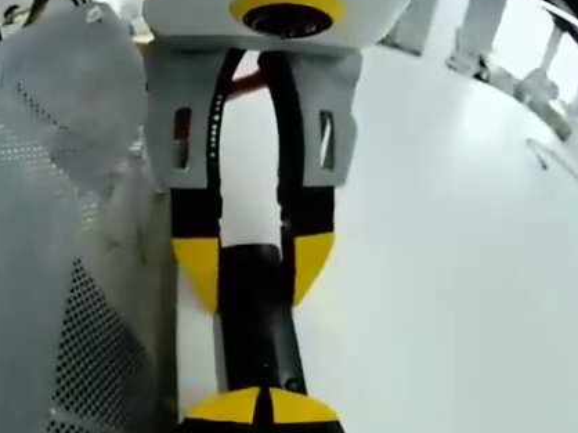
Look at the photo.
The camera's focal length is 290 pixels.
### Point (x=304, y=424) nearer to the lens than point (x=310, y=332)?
yes

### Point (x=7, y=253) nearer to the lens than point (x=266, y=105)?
yes

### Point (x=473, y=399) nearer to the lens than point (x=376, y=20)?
no

